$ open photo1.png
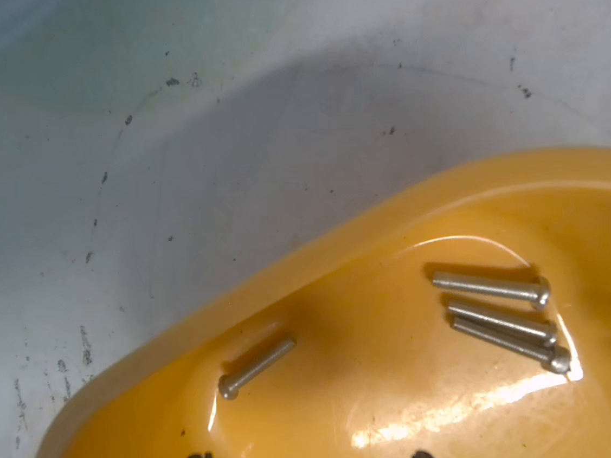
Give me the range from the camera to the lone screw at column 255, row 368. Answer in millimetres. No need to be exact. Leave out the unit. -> 131
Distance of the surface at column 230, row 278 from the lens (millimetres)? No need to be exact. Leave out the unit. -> 134
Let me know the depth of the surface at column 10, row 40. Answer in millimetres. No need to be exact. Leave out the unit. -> 138
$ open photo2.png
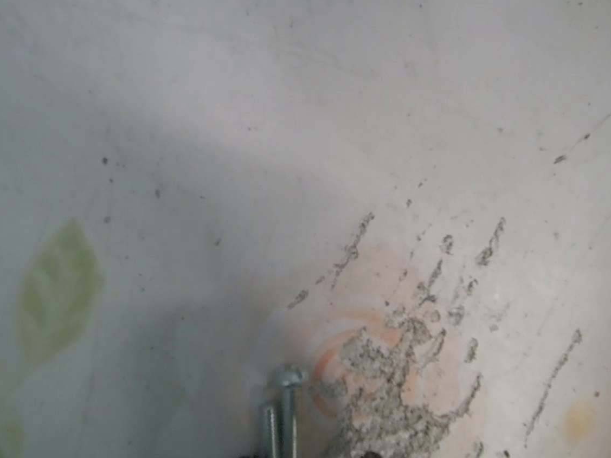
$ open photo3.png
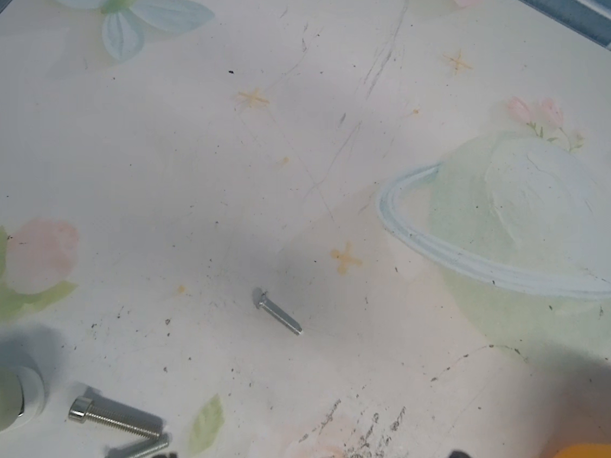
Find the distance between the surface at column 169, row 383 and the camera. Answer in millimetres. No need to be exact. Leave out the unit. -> 210
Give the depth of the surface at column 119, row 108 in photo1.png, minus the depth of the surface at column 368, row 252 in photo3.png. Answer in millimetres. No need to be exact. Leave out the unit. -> -129
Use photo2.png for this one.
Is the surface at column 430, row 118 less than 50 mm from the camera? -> no
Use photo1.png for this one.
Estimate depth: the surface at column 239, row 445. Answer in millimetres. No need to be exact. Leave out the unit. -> 138
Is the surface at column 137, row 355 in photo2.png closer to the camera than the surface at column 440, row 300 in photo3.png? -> yes
